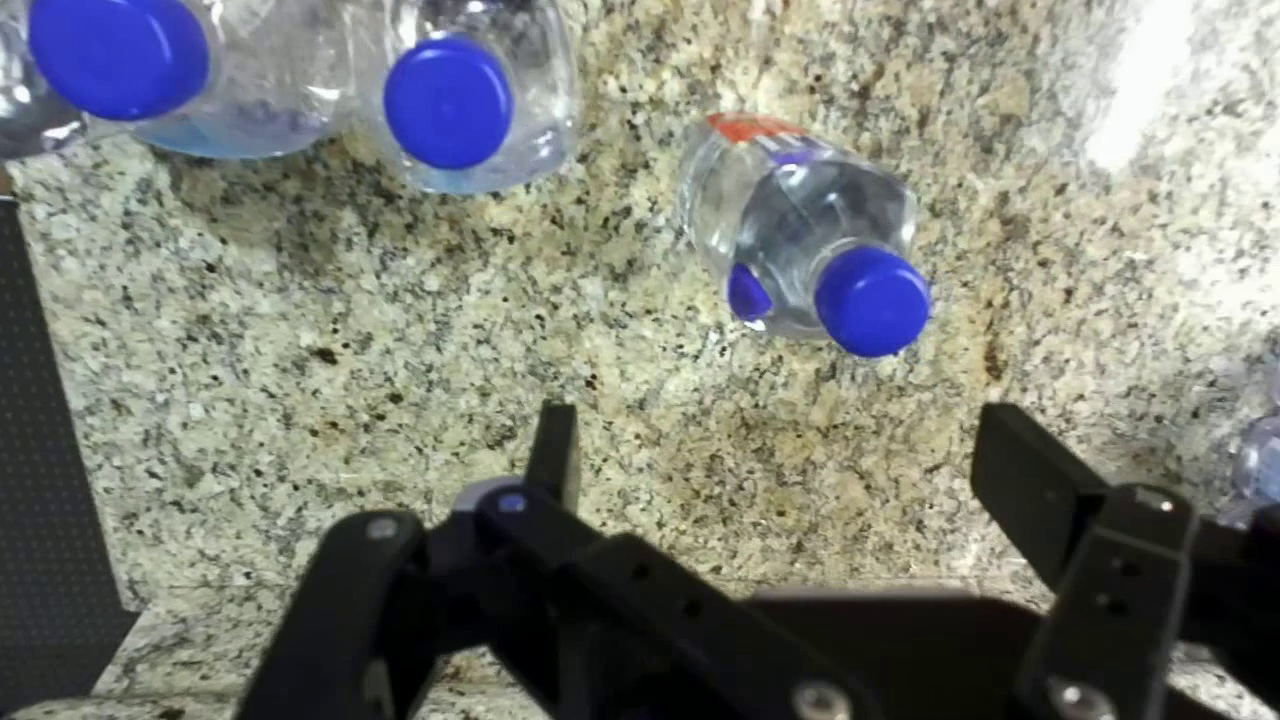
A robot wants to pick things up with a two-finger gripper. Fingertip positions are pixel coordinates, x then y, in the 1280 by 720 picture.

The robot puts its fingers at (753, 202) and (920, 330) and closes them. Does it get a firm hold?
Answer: Yes

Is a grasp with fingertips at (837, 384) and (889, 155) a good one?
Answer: Yes

